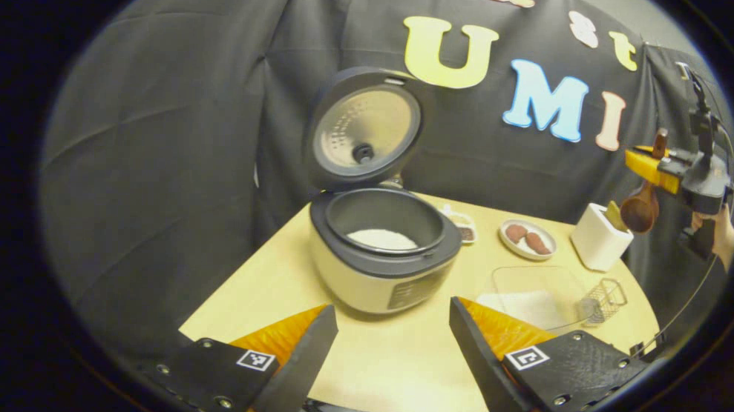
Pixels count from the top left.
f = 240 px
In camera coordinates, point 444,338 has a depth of 35 cm.
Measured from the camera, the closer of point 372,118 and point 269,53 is point 372,118.
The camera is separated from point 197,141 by 63 cm.
